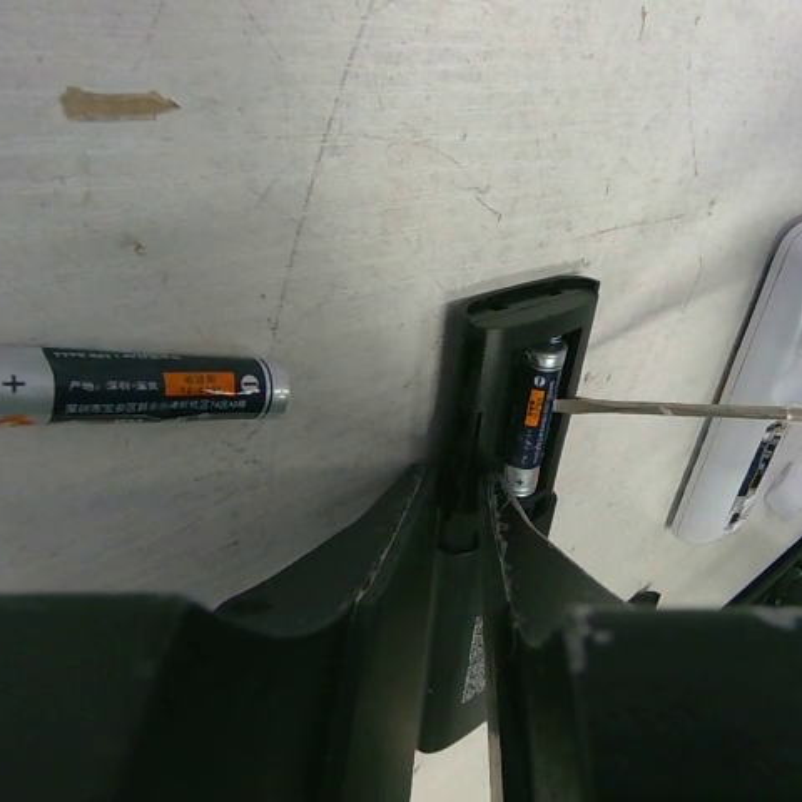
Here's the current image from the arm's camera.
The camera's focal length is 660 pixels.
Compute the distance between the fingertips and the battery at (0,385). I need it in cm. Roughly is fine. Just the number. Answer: 9
